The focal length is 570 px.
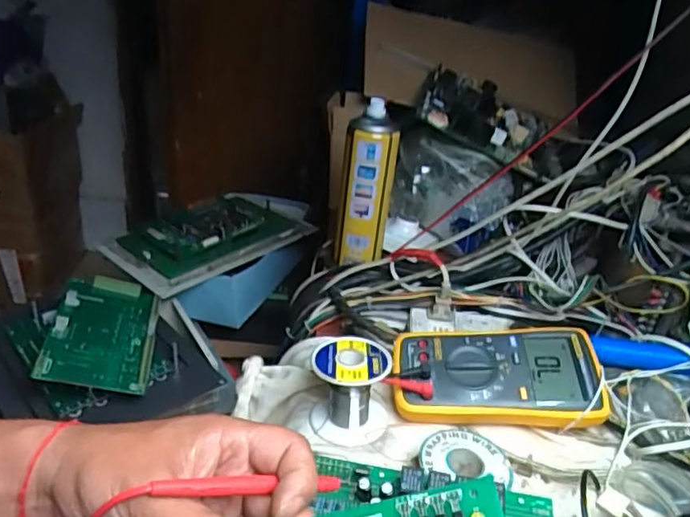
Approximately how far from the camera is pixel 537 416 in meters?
0.474

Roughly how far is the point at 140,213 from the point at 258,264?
111.4 cm

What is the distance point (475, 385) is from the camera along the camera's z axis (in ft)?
1.600

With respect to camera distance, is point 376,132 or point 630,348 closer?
point 630,348

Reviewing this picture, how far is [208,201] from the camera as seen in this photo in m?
1.024

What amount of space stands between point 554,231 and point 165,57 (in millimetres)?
848

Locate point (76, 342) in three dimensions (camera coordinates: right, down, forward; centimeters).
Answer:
(-31.6, 9.9, 67.4)

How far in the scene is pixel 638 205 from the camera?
2.082ft

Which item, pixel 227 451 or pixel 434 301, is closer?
pixel 227 451

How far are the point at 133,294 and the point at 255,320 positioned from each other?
20.8 cm

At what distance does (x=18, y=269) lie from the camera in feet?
5.140

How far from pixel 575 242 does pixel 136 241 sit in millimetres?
666

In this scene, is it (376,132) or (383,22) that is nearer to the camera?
(376,132)

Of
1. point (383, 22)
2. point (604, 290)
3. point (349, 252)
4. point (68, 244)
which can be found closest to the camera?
point (604, 290)

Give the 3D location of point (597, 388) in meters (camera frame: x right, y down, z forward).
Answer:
(0.213, 0.109, 0.480)

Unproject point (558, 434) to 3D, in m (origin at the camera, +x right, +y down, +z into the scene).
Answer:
(0.184, 0.152, 0.490)

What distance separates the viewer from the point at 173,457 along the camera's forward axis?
11.01 inches

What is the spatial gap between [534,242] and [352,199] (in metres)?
0.228

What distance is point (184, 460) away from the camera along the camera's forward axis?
0.927 feet

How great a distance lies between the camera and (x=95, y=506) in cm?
26.4

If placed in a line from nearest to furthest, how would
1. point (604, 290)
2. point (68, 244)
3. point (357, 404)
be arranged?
point (357, 404), point (604, 290), point (68, 244)

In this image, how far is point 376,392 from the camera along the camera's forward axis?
0.522m
